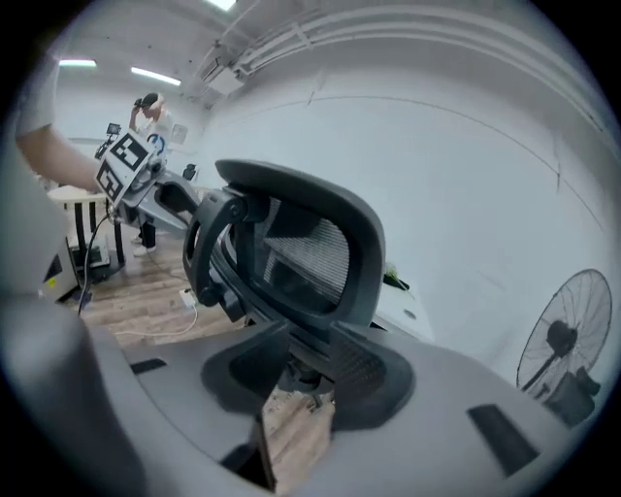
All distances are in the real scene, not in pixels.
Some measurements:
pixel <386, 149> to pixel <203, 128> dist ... 554.3 cm.
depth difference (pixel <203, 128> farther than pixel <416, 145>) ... 241.3 cm.
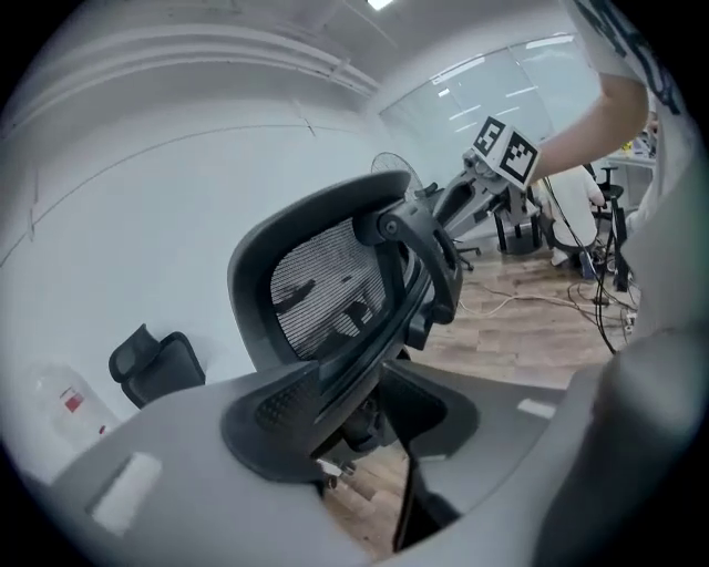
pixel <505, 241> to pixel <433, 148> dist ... 176.9 cm.
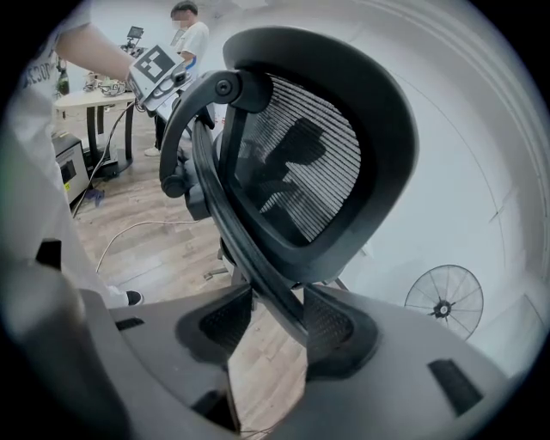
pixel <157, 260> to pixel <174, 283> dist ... 20.4 cm.
